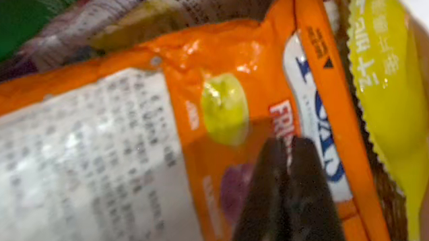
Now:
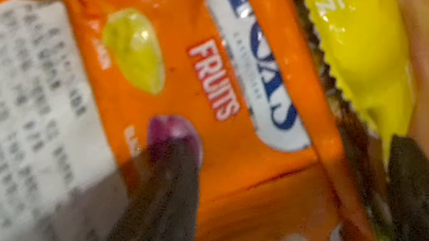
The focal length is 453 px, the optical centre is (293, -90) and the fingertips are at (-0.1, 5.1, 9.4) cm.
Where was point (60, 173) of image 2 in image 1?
[151, 210]
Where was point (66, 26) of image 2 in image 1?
[165, 94]
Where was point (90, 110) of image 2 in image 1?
[178, 163]
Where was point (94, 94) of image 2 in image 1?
[182, 150]
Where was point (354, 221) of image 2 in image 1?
out of view
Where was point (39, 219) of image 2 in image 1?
out of view
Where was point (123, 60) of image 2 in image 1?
[212, 118]
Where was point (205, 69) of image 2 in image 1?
[279, 124]
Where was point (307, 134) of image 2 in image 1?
[350, 189]
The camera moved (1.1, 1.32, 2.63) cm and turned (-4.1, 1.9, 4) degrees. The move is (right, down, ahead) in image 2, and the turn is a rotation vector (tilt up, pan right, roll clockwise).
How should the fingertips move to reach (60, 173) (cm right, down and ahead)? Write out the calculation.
Same point in image 1: (151, 210)
Lens distortion: small
Without the rotation = (151, 210) rotated by (4.1, -1.9, -4) degrees = (161, 177)
Parallax in x = 161 − 60 = 101 px
Pixels from centre = 161 − 293 = -132 px
Depth = (focal length × move right − pixels from centre × move ahead) ÷ parallax = (453 × 1.1 − (-132) × 2.63) ÷ 101 = (498.3 − (-347.16)) ÷ 101 = 845.46 ÷ 101 = 8.4 cm
Right of the camera ≈ -4.3 cm
Down from the camera ≈ 4.5 cm
Offset = (right, down, depth) − fingertips = (-4.3, 4.5, 8.4) − (-0.1, 5.1, 9.4) = (-4.2, -0.6, -1.0) cm
Between the fingers? maybe
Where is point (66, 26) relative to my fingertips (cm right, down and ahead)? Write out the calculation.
Same point in image 1: (165, 94)
Lens distortion: small
Without the rotation = (165, 94) rotated by (4.1, -1.9, -4) degrees = (164, 68)
Parallax in x = 164 − 66 = 98 px
Pixels from centre = 164 − 293 = -129 px
Depth = (focal length × move right − pixels from centre × move ahead) ÷ parallax = (453 × 1.1 − (-129) × 2.63) ÷ 98 = (498.3 − (-339.27)) ÷ 98 = 837.57 ÷ 98 = 8.5 cm
Right of the camera ≈ -4.3 cm
Down from the camera ≈ 2.0 cm
Offset = (right, down, depth) − fingertips = (-4.3, 2.0, 8.5) − (-0.1, 5.1, 9.4) = (-4.2, -3.1, -0.9) cm
Between the fingers? no
